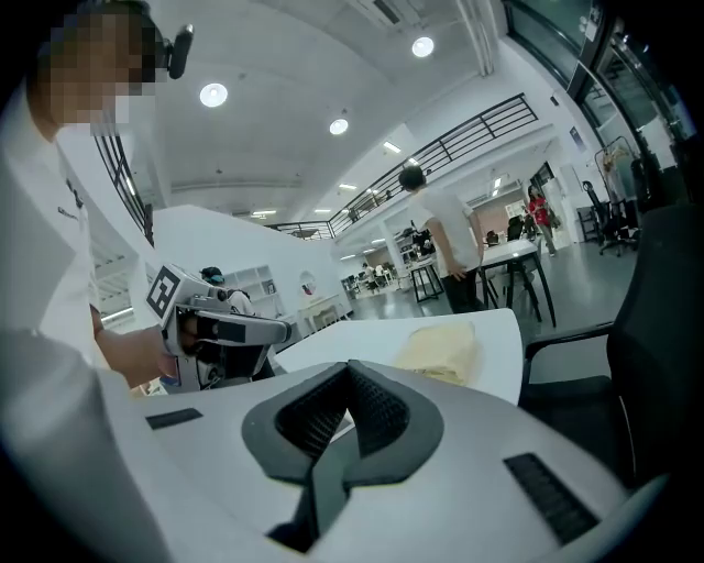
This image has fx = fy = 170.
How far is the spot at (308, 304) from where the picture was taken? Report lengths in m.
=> approximately 3.83 m
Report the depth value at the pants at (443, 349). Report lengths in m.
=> approximately 0.39 m
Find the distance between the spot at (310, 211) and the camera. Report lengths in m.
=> approximately 9.17 m
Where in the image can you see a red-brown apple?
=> not in view
